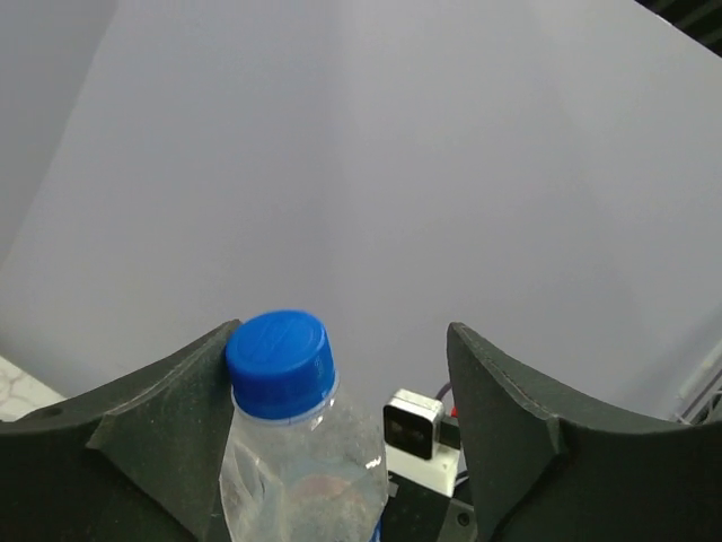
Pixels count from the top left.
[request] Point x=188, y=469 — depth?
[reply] 104 mm
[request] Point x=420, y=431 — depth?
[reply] 316 mm
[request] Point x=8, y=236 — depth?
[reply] 719 mm
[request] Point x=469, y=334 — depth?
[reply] 129 mm
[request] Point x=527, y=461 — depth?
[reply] 77 mm
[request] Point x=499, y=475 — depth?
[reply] 93 mm
